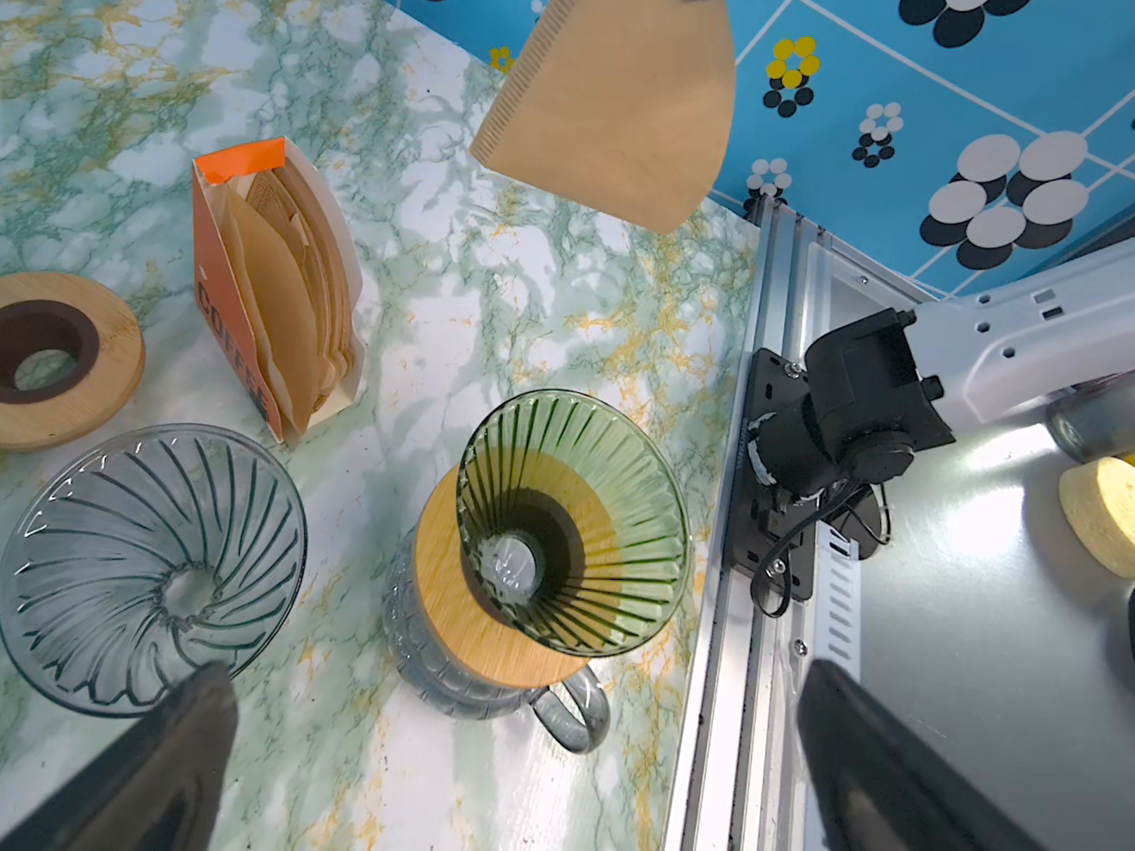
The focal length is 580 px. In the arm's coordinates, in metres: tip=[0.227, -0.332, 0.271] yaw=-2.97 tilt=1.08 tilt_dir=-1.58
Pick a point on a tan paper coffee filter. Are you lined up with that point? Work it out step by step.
Tan paper coffee filter: at (627, 83)
Where the gripper would land if it went straight down: (354, 745)
Gap right in the picture ≈ 0.039 m
Gap up in the picture ≈ 0.164 m
Picture right, in the arm's axes = (cos(yaw), sin(yaw)) = (cos(-2.97), sin(-2.97)) = (-0.985, -0.171)
Picture up, in the arm's axes = (-sin(yaw), cos(yaw)) = (0.171, -0.985)
Move = gap right * picture right + gap up * picture up = 0.039 * (-0.985, -0.171) + 0.164 * (0.171, -0.985) = (-0.010, -0.168) m
Goal = tip + move = (0.227, -0.332) + (-0.010, -0.168) = (0.217, -0.500) m
Length of the move = sqrt((-0.010)^2 + (-0.168)^2) = 0.168 m
Lined up (within 0.02 m)? 0.168 >= 0.02, so no
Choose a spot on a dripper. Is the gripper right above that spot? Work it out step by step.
Dripper: at (573, 523)
Where the gripper would land if it went straight down: (354, 745)
Gap right in the picture ≈ 0.078 m
Gap up in the picture ≈ 0.079 m
Picture right, in the arm's axes = (cos(yaw), sin(yaw)) = (cos(-2.97), sin(-2.97)) = (-0.985, -0.171)
Picture up, in the arm's axes = (-sin(yaw), cos(yaw)) = (0.171, -0.985)
Move = gap right * picture right + gap up * picture up = 0.078 * (-0.985, -0.171) + 0.079 * (0.171, -0.985) = (-0.063, -0.091) m
Goal = tip + move = (0.227, -0.332) + (-0.063, -0.091) = (0.164, -0.423) m
Length of the move = sqrt((-0.063)^2 + (-0.091)^2) = 0.111 m
Lined up (within 0.02 m)? 0.111 >= 0.02, so no
